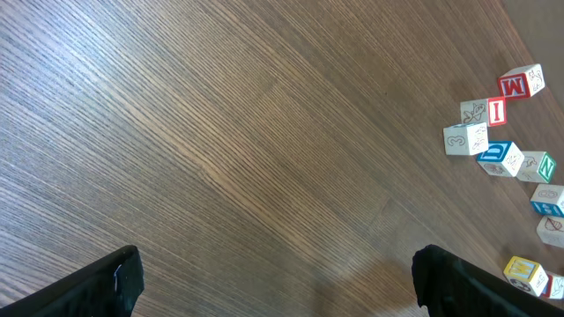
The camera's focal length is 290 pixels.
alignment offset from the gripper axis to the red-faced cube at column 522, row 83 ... 0.276 m to the right and 0.007 m up
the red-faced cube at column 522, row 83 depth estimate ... 0.328 m
